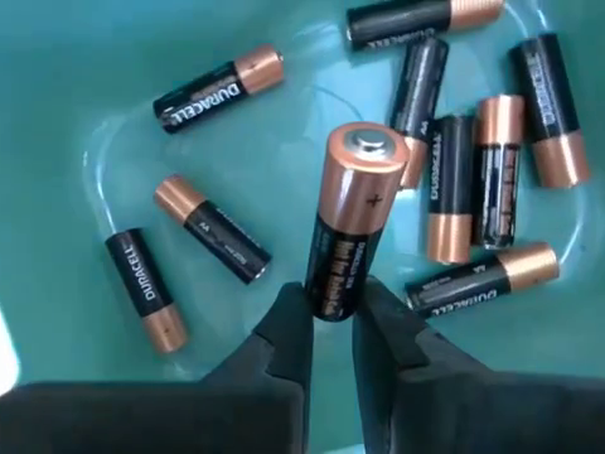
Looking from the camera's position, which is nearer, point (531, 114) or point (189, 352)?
point (531, 114)

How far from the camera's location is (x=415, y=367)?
64mm

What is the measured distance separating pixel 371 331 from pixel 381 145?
35 mm

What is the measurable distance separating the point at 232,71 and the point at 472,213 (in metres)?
0.094

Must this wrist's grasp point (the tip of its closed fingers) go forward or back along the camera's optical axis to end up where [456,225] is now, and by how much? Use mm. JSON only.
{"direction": "forward", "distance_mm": 28}

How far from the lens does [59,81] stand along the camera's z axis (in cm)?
12.6

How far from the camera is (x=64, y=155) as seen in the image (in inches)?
5.76

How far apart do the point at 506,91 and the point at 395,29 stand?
0.043m

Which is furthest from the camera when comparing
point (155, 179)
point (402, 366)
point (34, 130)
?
point (155, 179)

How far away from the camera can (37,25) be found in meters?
0.105

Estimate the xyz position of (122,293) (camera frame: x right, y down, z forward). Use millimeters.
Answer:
(-71, 26, 157)

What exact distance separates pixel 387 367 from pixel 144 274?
108mm

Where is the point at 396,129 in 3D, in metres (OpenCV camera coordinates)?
(0.031, -0.032, 0.138)

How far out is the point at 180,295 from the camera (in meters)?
0.159

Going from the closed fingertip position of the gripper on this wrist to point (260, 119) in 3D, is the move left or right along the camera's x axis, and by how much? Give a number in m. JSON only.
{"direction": "left", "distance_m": 0.021}

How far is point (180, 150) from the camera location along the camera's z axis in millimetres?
156

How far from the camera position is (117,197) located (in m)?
0.159

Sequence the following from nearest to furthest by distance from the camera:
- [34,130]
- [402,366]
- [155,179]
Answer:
[402,366]
[34,130]
[155,179]

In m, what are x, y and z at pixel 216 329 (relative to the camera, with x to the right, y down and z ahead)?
(-0.034, 0.040, 0.158)

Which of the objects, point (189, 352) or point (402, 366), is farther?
point (189, 352)

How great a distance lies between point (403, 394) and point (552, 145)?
107 mm

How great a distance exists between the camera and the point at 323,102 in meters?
0.150

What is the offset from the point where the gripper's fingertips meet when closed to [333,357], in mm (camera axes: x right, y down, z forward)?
(6, 28, 42)

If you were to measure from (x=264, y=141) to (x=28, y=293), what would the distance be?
94 mm

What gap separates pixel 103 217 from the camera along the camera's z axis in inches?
6.24

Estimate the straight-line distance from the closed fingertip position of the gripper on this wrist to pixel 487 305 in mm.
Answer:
70
